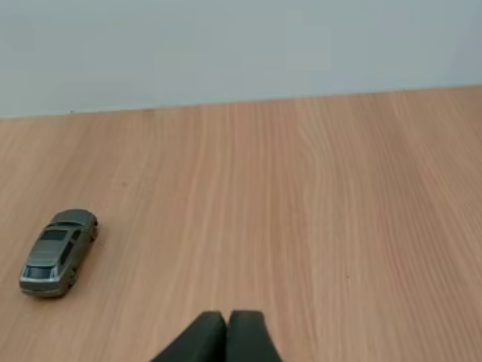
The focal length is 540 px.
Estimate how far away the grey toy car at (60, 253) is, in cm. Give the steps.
Actual size ≈ 2.7 cm
Endpoints: (36, 242), (80, 263)
Size in pixels = √((80 - 36)² + (263 - 242)²) = 49 px
Depth = focal length · actual size / size in pixels = 540 · 2.7 / 49 = 29.8 cm
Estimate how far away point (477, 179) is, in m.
0.371
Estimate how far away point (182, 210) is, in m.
0.361
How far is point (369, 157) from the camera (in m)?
0.401
